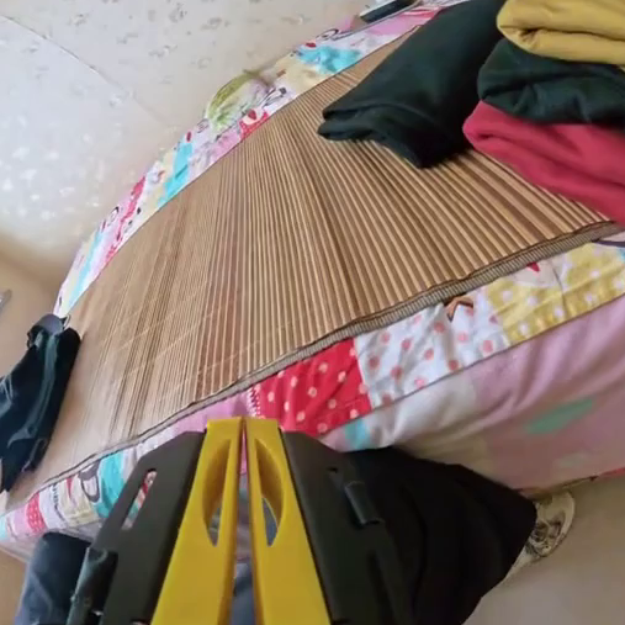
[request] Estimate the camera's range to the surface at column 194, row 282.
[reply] Approx. 58.3 centimeters
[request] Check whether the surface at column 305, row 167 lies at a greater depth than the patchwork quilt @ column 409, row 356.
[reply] Yes
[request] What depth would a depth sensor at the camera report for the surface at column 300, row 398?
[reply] Approx. 30.1 centimeters
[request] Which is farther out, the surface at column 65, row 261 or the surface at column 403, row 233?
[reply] The surface at column 65, row 261
